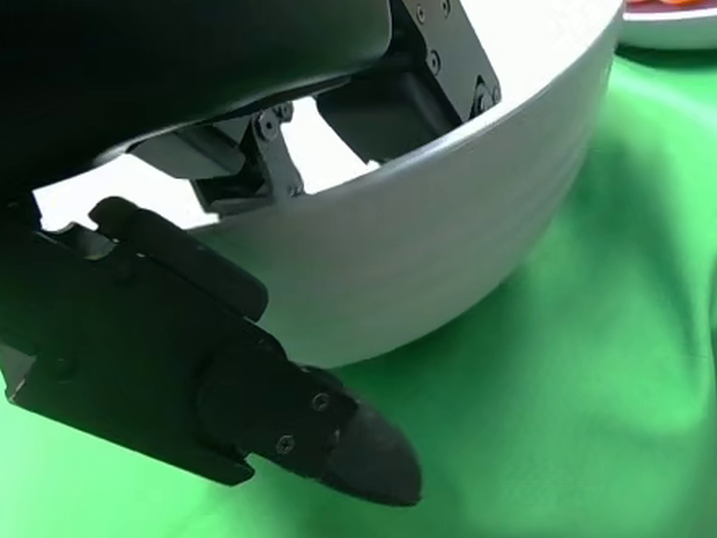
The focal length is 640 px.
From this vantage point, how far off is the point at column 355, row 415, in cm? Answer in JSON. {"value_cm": 12.1}
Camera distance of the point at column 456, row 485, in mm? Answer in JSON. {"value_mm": 163}
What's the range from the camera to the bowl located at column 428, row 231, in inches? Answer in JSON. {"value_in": 5.4}
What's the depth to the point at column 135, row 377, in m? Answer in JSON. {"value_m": 0.100}
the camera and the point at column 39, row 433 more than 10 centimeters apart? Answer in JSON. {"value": true}
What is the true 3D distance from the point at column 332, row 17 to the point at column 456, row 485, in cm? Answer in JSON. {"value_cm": 11.9}
